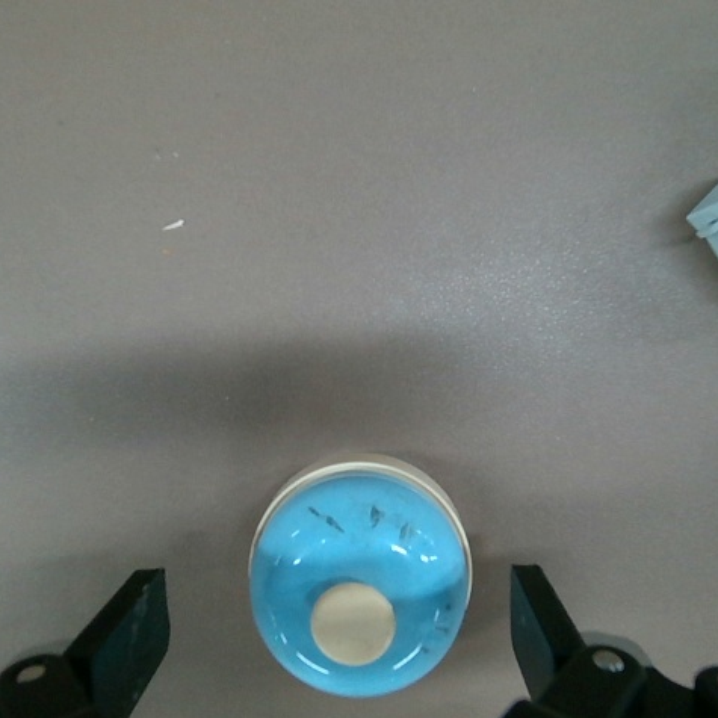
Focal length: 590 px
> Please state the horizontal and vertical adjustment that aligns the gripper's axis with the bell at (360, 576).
Right: 0.3 inches, then up: 0.5 inches
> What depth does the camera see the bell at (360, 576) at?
5.5 inches
